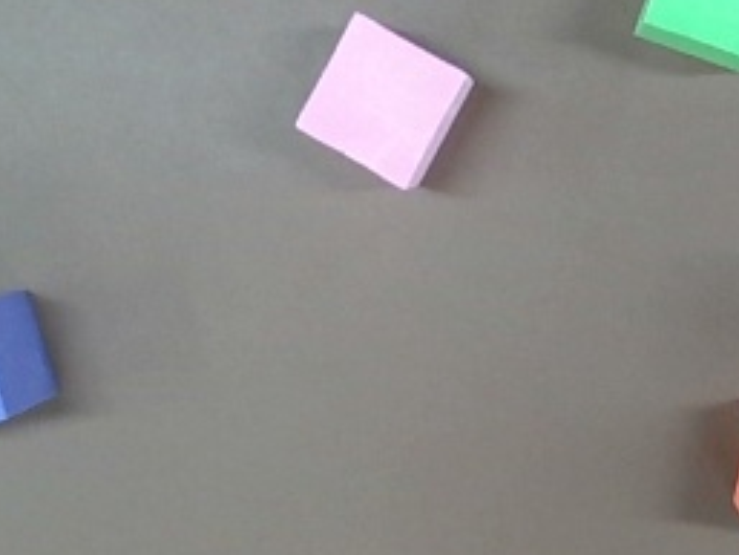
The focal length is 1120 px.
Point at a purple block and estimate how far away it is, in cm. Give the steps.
Location: (386, 102)
Edge pixels: (326, 69), (443, 137)
Size in the image = √((443 - 326)² + (137 - 69)²) = 135 px
True size ≈ 6.3 cm
Depth = focal length × true size / size in the image = 1120 × 6.3 / 135 = 52.3 cm
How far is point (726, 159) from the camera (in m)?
0.586
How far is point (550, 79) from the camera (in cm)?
58.2
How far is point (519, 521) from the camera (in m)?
0.608
